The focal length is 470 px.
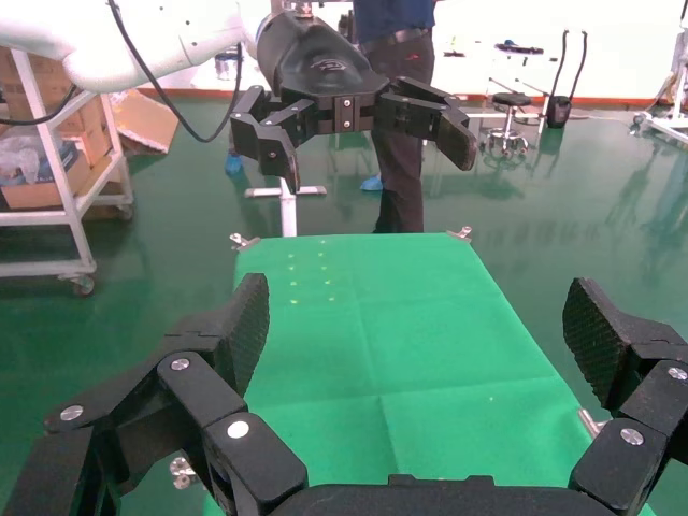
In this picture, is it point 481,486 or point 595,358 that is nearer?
point 481,486

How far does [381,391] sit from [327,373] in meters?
0.114

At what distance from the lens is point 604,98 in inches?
166.81

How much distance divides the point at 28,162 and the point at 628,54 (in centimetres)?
459.4

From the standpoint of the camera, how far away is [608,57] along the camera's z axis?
4046mm

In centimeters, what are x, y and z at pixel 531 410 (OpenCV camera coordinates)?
(32.5, 26.4, 78.1)

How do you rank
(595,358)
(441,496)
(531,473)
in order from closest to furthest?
(441,496) < (595,358) < (531,473)

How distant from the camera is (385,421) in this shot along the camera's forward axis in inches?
31.28

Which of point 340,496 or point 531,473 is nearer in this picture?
point 340,496

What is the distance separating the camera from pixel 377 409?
2.688ft

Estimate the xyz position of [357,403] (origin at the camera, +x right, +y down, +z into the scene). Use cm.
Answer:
(2.5, 26.0, 83.4)

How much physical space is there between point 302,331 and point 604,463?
958 millimetres

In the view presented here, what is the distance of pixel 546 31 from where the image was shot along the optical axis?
3911 mm

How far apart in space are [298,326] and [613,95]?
4.484 m

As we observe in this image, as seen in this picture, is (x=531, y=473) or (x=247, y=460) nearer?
(x=247, y=460)

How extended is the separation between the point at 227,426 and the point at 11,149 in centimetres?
226.6

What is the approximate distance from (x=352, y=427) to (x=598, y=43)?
449.0cm

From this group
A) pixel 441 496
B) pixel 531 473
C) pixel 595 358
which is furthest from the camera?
pixel 531 473

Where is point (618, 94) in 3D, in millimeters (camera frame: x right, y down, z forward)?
(2605, -1560, 4208)

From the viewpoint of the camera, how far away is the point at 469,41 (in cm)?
390.3

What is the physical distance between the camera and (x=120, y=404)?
95 mm

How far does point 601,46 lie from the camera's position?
399.8cm

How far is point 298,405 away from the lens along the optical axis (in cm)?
84.5
